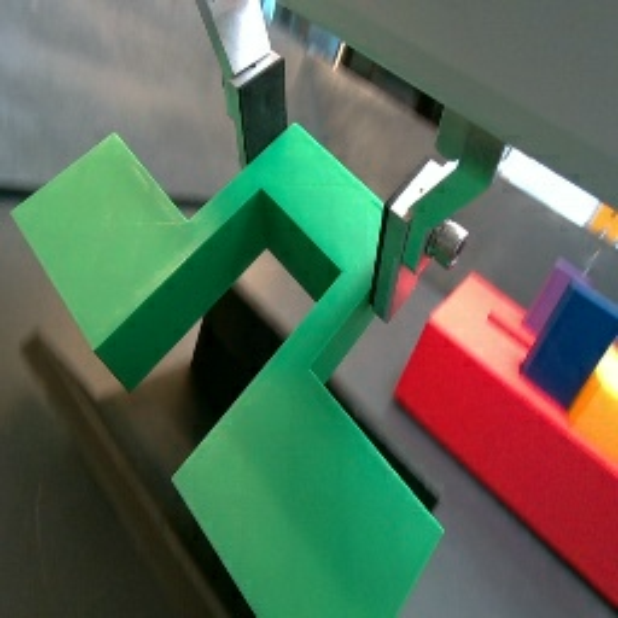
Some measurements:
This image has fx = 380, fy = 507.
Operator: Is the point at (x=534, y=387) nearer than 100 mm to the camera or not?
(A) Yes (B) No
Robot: (B)
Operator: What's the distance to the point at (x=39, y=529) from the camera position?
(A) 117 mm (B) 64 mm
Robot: (A)
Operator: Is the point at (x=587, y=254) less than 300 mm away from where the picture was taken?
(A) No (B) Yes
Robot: (A)
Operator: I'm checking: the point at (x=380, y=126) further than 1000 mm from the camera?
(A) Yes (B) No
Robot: (B)
